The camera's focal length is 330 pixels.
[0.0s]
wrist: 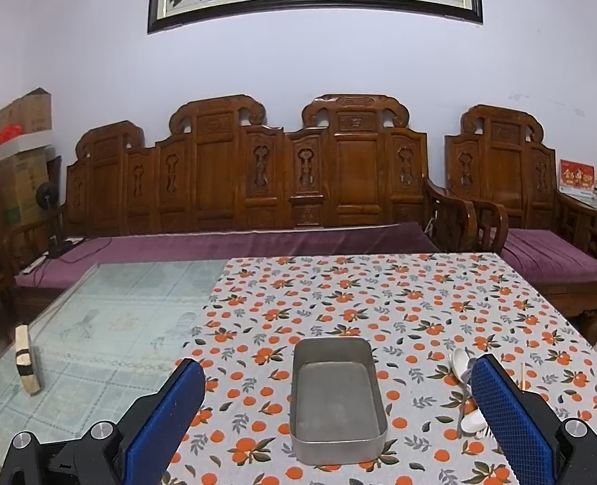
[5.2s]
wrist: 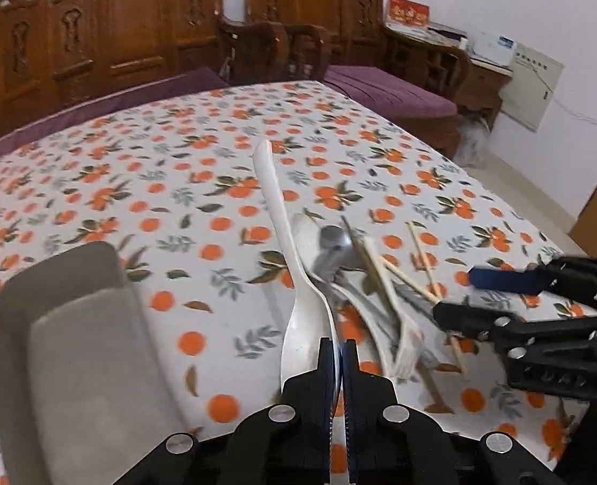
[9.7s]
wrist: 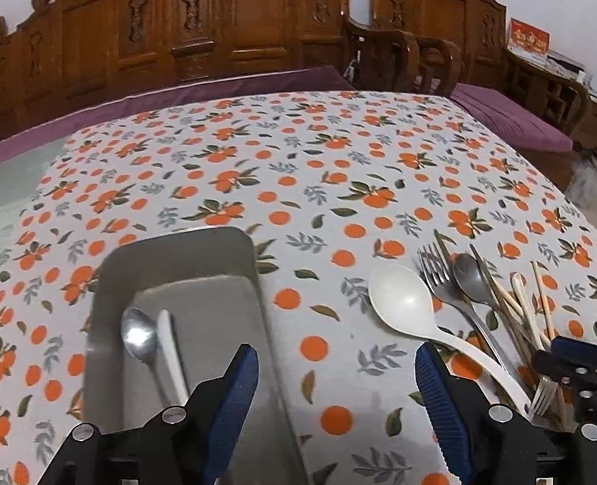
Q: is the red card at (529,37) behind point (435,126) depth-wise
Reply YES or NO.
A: YES
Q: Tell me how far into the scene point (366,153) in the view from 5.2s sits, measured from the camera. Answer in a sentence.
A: Seen from the camera, point (366,153) in the view from 5.2s lies at a depth of 47.8 centimeters.
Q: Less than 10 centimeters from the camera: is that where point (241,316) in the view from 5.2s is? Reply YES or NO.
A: NO
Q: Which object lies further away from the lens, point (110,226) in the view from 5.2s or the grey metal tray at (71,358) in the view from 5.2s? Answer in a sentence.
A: Of point (110,226) in the view from 5.2s and the grey metal tray at (71,358) in the view from 5.2s, the more remote from the camera is point (110,226) in the view from 5.2s.
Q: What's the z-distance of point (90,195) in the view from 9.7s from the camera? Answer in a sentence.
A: The camera is separated from point (90,195) in the view from 9.7s by 38.4 centimeters.
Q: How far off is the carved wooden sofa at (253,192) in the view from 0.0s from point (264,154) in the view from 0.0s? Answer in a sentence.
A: The 3D distance between point (264,154) in the view from 0.0s and the carved wooden sofa at (253,192) in the view from 0.0s comes to 19.3 centimeters.
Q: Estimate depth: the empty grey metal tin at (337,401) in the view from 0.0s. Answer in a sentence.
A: From the lens, the empty grey metal tin at (337,401) in the view from 0.0s is about 45.5 centimeters away.
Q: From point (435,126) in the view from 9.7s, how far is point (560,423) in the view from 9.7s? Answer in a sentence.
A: The 3D distance between point (435,126) in the view from 9.7s and point (560,423) in the view from 9.7s comes to 51.9 centimeters.
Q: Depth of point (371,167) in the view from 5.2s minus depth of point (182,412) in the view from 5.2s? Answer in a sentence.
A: The front-to-back separation from point (182,412) in the view from 5.2s back to point (371,167) in the view from 5.2s is 25.2 centimeters.
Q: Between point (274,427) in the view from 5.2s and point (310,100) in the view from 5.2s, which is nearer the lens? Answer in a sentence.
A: Of point (310,100) in the view from 5.2s and point (274,427) in the view from 5.2s, the one in front from the camera's view is point (274,427) in the view from 5.2s.
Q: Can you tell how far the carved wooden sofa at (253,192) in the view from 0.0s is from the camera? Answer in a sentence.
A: The depth of the carved wooden sofa at (253,192) in the view from 0.0s is 161.1 centimeters.
